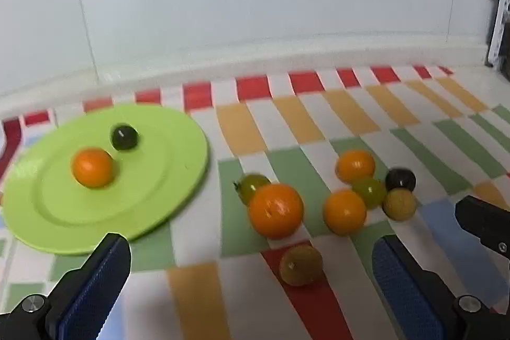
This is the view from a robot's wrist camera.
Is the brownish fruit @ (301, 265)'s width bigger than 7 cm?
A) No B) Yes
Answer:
A
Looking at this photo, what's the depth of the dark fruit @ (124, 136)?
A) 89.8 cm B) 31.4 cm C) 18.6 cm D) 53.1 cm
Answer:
B
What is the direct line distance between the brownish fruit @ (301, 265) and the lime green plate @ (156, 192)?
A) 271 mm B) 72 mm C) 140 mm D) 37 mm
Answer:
C
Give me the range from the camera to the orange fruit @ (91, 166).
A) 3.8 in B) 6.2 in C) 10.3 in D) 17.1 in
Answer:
C
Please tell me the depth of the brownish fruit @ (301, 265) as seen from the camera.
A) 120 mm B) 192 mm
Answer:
B
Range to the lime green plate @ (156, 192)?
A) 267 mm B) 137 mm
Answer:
A
